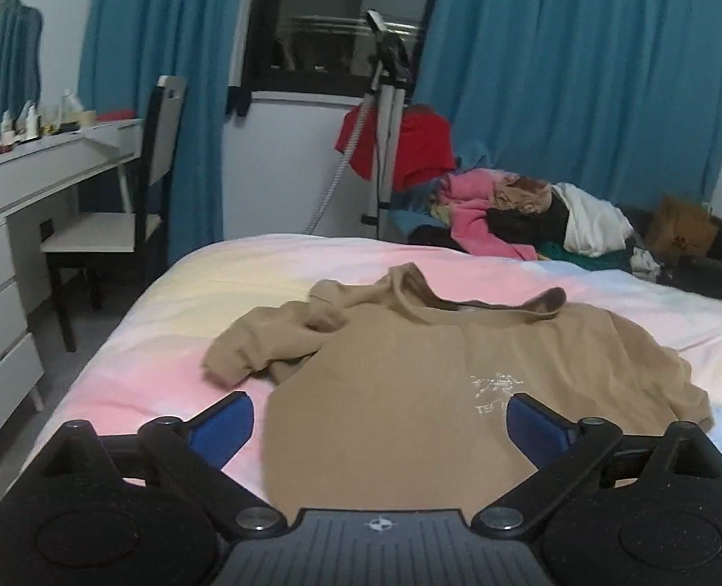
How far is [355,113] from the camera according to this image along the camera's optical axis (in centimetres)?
130.9

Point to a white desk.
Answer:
[1, 198]

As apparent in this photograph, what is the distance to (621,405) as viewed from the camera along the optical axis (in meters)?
0.365

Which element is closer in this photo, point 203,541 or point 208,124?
point 203,541

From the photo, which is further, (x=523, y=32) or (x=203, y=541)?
(x=523, y=32)

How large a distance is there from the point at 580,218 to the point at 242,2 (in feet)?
5.090

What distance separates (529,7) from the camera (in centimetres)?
129.1

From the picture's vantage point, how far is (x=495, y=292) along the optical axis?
0.565 m

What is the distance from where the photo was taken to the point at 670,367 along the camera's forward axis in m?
0.418

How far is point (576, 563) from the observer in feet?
0.150

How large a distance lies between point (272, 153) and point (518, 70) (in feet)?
3.499

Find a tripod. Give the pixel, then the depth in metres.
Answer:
[386, 131], 1.109 metres

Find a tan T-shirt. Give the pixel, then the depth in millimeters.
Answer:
(405, 377), 387 millimeters

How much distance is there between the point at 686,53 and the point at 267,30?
1.979 meters

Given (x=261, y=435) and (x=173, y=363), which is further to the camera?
(x=173, y=363)

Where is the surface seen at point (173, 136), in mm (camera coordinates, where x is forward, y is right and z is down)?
(1288, -655, -546)

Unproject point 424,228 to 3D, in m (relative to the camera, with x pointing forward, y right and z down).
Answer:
(1.445, 0.219, -0.224)

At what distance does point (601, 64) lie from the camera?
1.394 meters

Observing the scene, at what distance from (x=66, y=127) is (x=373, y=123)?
3.518 ft

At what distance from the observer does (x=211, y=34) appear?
1.335 metres
